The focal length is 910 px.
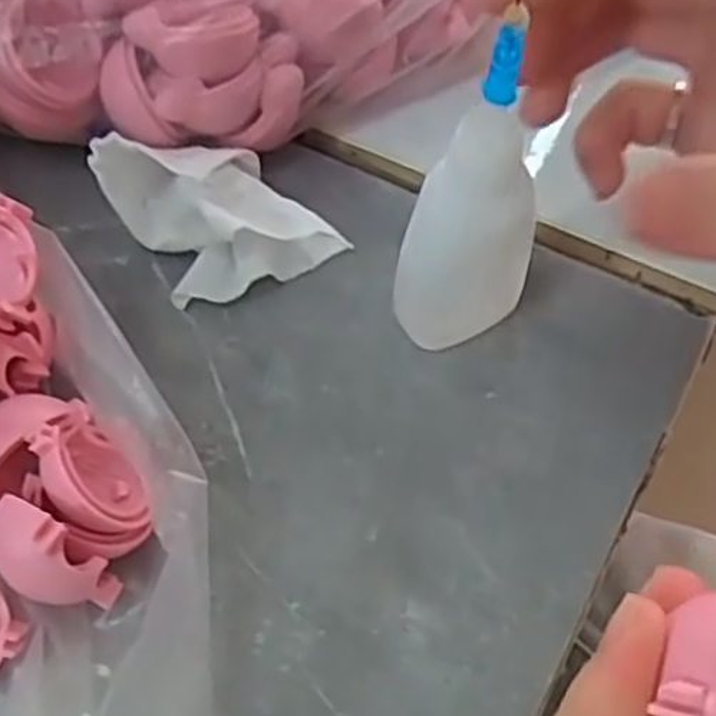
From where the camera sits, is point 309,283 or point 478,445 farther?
point 309,283

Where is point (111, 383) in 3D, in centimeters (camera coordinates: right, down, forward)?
(-5.7, 0.7, 21.3)

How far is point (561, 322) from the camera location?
0.837 feet

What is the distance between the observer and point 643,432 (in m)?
0.237

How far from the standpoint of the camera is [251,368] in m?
0.245

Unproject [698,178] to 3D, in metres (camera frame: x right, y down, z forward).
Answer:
(0.064, -0.033, 0.179)

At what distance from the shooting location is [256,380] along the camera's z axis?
24.3 centimetres

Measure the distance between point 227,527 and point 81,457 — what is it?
3.8cm

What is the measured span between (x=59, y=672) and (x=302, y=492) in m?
0.071

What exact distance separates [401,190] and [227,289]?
0.063 m

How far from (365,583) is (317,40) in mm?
149

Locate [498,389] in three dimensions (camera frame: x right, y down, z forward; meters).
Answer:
(0.037, 0.009, 0.244)

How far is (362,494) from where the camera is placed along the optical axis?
8.88 inches

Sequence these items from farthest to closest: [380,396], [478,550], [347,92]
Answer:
[347,92] → [380,396] → [478,550]

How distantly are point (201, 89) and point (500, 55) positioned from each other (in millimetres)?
98

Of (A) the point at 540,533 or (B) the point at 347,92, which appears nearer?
(A) the point at 540,533

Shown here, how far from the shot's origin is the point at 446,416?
0.239 meters

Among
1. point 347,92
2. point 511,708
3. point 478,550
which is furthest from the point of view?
point 347,92

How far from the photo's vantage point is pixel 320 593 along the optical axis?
0.696 ft

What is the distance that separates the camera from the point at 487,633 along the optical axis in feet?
0.683

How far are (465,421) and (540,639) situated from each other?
0.060 m

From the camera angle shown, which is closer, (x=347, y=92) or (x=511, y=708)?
(x=511, y=708)

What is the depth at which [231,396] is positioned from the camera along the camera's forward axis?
0.787ft
